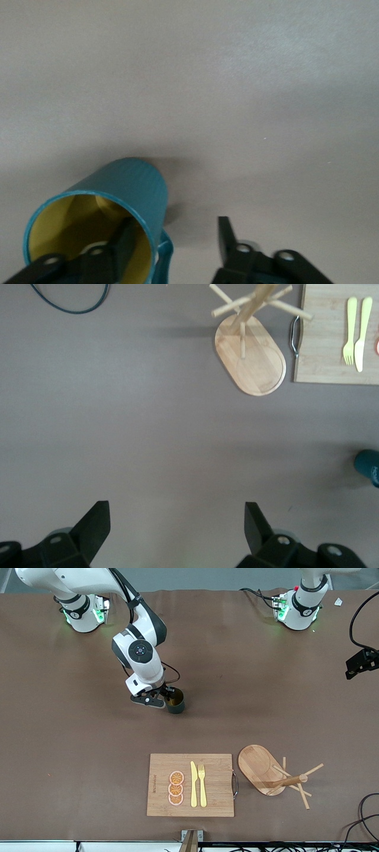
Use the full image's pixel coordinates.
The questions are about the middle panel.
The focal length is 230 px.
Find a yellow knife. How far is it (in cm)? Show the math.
Pixel: (362, 331)
Edge pixels: (356, 368), (367, 296)
Size in pixels = √((367 − 356)² + (368 − 296)²) = 73 px
True size ≈ 16.8 cm
Distance from the camera = focal length × true size ÷ size in pixels = 230 × 16.8 ÷ 73 = 52.9 cm
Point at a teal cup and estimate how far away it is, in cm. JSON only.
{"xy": [368, 467], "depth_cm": 58.3}
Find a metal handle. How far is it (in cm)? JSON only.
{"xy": [293, 333], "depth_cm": 57.6}
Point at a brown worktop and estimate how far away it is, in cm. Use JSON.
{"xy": [148, 432], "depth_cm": 61.9}
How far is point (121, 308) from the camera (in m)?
0.57
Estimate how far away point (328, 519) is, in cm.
66.4
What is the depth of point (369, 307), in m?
0.55
